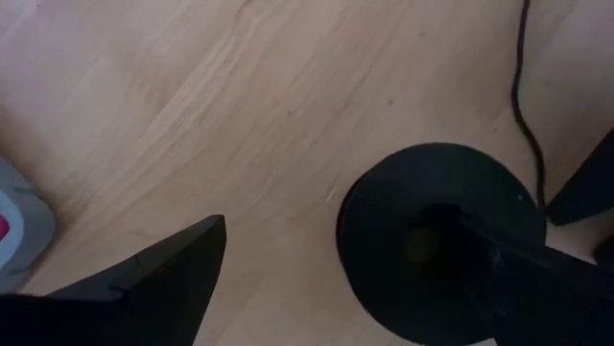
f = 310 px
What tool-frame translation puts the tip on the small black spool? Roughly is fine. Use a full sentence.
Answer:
Getting the fingertips onto the small black spool requires moving 37 millimetres to the right, 10 millimetres up and 6 millimetres forward.
